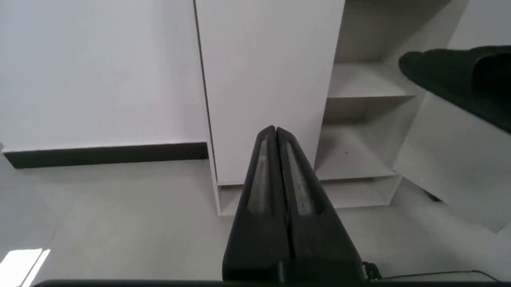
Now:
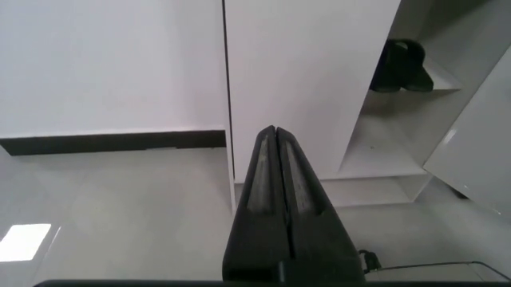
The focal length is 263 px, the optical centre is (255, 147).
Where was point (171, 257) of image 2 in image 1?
[156, 257]
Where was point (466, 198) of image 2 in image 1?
[439, 201]
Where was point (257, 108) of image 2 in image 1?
[229, 112]
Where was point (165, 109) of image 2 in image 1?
[156, 123]
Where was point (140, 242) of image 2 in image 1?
[128, 244]
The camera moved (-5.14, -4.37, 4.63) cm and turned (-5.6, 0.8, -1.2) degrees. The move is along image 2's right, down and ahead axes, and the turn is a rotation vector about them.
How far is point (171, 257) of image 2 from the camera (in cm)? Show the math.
Same point in image 1: (156, 257)
Lens distortion: small
With the camera's turn undone = (156, 257) rotated by (5.6, -0.8, 1.2) degrees = (153, 226)
Disparity in y = 226 - 257 = -31 px
Pixels from centre = 226 - 147 = 79 px
Depth = (focal length · move down - pixels from centre · move ahead) / disparity = (263 · (-4.37) - 79 · 4.63) / (-31) = (-1149.31 - 365.77) / (-31) = -1515.08 / (-31) = 48.9 cm
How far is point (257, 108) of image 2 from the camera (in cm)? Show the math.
Same point in image 1: (229, 112)
Lens distortion: small
With the camera's turn undone = (229, 112) rotated by (5.6, -0.8, 1.2) degrees = (226, 85)
Disparity in x = 226 - 257 = -31 px
Pixels from centre = 226 - 255 = -29 px
Depth = (focal length · move right - pixels from centre · move ahead) / disparity = (263 · (-5.14) - (-29) · 4.63) / (-31) = (-1351.82 - (-134.27)) / (-31) = -1217.55 / (-31) = 39.3 cm
